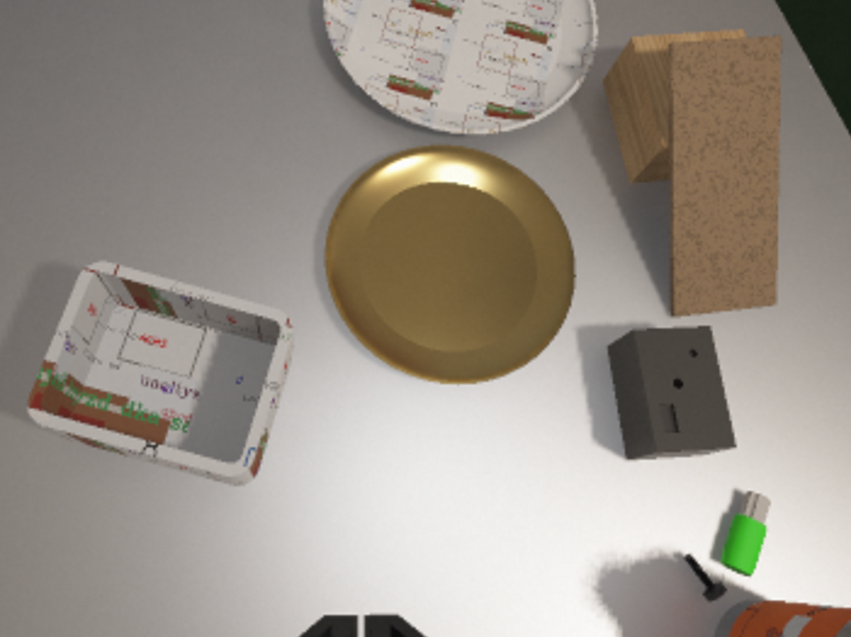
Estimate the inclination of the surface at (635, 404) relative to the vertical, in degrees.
approximately 1 deg
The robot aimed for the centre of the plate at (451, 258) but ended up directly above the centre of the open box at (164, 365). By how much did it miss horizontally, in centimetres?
approximately 17.0 cm
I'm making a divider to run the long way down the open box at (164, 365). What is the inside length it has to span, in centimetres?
approximately 9.7 cm
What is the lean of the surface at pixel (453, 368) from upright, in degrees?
approximately 67 deg
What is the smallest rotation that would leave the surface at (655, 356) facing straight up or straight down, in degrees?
approximately 0 deg
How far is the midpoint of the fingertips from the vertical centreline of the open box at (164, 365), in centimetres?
approximately 12.0 cm
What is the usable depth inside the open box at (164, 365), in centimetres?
approximately 5.5 cm
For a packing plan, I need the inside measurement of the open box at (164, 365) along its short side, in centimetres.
approximately 7.2 cm
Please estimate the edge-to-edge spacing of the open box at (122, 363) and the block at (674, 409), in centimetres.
approximately 18.5 cm
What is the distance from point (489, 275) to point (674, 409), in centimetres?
approximately 12.6 cm
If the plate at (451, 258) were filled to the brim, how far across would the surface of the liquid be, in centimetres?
approximately 14.6 cm
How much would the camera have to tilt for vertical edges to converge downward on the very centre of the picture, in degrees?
approximately 18 deg
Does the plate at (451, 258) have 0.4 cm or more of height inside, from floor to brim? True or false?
true
